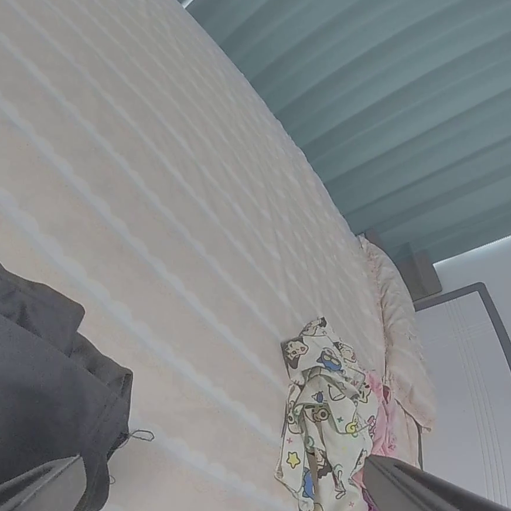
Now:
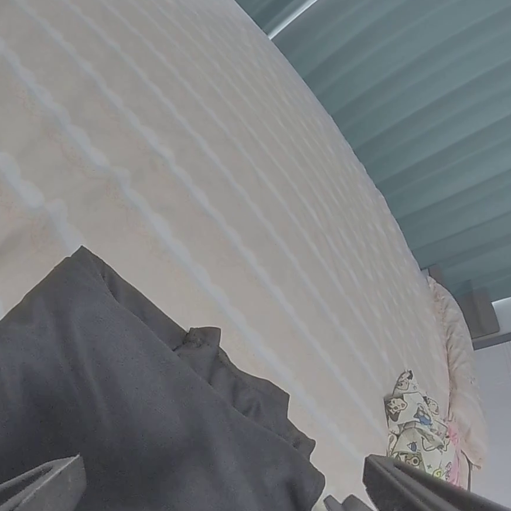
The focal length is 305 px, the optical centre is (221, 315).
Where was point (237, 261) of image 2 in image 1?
[40, 167]
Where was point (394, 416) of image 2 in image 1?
[293, 362]
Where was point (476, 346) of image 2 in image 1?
[418, 306]
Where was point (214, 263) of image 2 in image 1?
[5, 166]
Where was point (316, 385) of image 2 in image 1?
[154, 311]
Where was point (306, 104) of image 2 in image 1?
[208, 56]
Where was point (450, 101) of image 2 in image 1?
[373, 57]
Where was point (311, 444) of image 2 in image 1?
[123, 374]
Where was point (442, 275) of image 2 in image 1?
[378, 239]
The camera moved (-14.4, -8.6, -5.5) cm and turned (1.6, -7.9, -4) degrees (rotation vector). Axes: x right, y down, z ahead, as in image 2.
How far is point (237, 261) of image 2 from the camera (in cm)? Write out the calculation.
Match in image 1: (40, 167)
Lens distortion: too large to triangulate
Depth ≈ 32.8 cm
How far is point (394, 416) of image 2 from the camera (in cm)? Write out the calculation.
Match in image 1: (293, 362)
Lens distortion: too large to triangulate
Depth ≈ 48.0 cm
